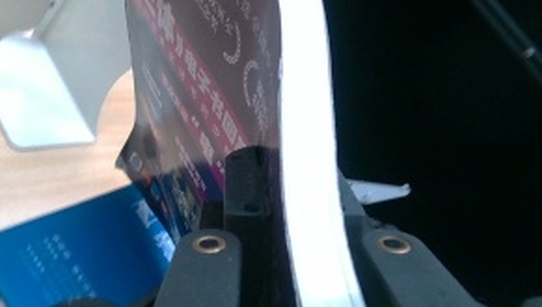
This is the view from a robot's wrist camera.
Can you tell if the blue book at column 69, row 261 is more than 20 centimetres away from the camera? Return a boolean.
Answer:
true
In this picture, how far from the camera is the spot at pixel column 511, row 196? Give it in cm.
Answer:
112.8 centimetres
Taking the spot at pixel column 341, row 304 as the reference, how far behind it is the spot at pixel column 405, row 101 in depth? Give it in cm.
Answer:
113.3 centimetres
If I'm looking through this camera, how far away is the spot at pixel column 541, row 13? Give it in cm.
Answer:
103.5 centimetres
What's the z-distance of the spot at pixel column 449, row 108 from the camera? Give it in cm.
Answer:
115.3 centimetres
